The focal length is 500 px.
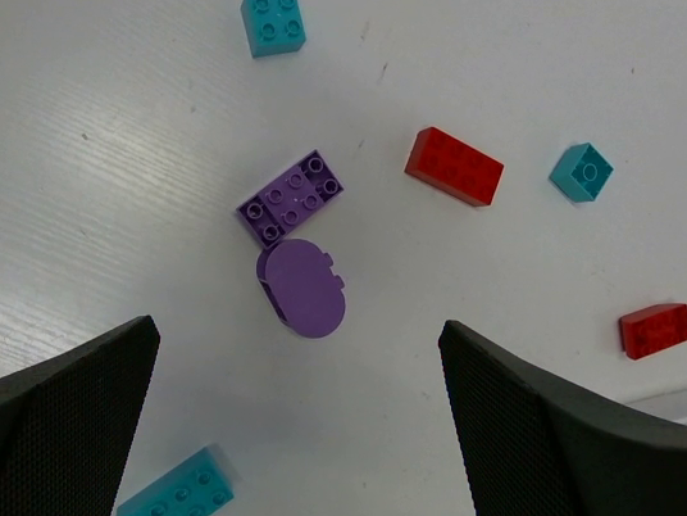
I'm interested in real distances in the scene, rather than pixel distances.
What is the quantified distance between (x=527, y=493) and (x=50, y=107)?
0.300 m

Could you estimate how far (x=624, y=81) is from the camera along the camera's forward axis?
1.368 feet

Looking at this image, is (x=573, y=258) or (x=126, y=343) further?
(x=573, y=258)

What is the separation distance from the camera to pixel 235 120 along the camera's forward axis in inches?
12.24

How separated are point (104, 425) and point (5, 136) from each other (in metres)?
0.232

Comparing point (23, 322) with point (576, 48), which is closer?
point (23, 322)

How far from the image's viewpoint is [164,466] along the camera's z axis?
30.4 cm

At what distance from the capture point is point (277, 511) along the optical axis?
0.331 meters

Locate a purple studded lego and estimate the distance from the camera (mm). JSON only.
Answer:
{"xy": [290, 198], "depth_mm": 306}

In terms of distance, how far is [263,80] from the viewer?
316 mm

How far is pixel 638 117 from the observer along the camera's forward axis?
1.389ft

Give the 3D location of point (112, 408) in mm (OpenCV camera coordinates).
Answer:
(-55, 36, 115)

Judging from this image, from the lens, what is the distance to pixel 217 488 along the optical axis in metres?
0.299

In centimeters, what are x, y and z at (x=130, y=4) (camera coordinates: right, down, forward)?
(-12.5, -14.8, 28.7)

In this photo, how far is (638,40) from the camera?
420 millimetres

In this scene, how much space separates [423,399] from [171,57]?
11.17 inches

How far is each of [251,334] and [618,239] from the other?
308 millimetres

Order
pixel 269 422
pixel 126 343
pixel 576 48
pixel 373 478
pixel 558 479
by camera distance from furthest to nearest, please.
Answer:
1. pixel 576 48
2. pixel 373 478
3. pixel 269 422
4. pixel 126 343
5. pixel 558 479

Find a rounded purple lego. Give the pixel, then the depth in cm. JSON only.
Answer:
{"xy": [303, 289], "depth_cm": 30.0}
